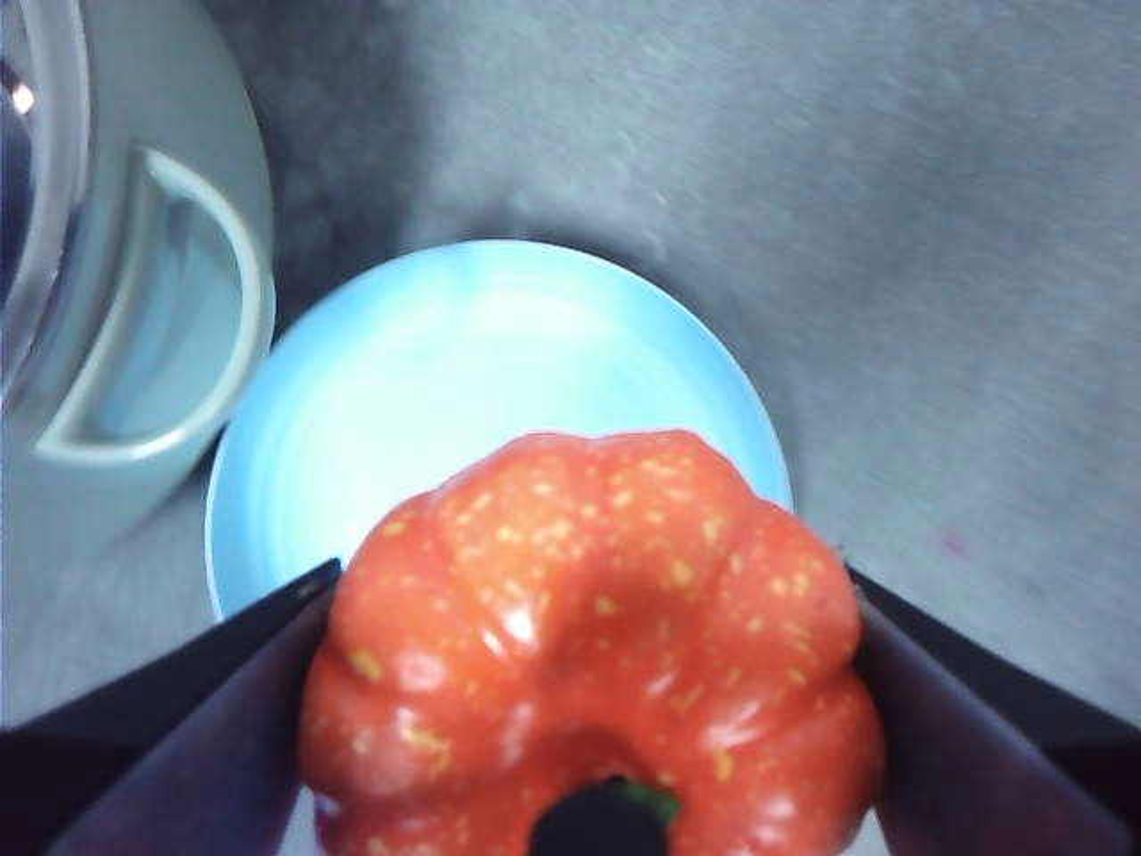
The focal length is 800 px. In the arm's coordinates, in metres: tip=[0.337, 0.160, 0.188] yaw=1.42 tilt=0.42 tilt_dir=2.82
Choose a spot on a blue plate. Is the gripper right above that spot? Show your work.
Blue plate: pixel (457, 348)
Going straight down, the gripper lands at: (584, 580)
Offset right in the image ≈ -0.033 m
Offset up in the image ≈ 0.061 m
Image right, in the arm's axes = (cos(yaw), sin(yaw)) = (cos(1.42), sin(1.42)) = (0.150, 0.989)
Image up, in the arm's axes = (-sin(yaw), cos(yaw)) = (-0.989, 0.150)
Move = offset right · image right + offset up · image up = -0.033 · (0.150, 0.989) + 0.061 · (-0.989, 0.150) = (-0.065, -0.023) m
Goal = tip + move = (0.337, 0.160) + (-0.065, -0.023) = (0.272, 0.137) m
Distance to move = √((-0.065)² + (-0.023)²) = 0.069 m
Lined up (within 0.02 m)? 0.069 ≥ 0.02, so no
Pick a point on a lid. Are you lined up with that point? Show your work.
Lid: pixel (45, 107)
Going straight down, the gripper lands at: (584, 580)
Offset right in the image ≈ -0.107 m
Offset up in the image ≈ 0.089 m
Image right, in the arm's axes = (cos(yaw), sin(yaw)) = (cos(1.42), sin(1.42)) = (0.150, 0.989)
Image up, in the arm's axes = (-sin(yaw), cos(yaw)) = (-0.989, 0.150)
Move = offset right · image right + offset up · image up = -0.107 · (0.150, 0.989) + 0.089 · (-0.989, 0.150) = (-0.104, -0.092) m
Goal = tip + move = (0.337, 0.160) + (-0.104, -0.092) = (0.233, 0.068) m
Distance to move = √((-0.104)² + (-0.092)²) = 0.139 m
Lined up (within 0.02 m)? 0.139 ≥ 0.02, so no
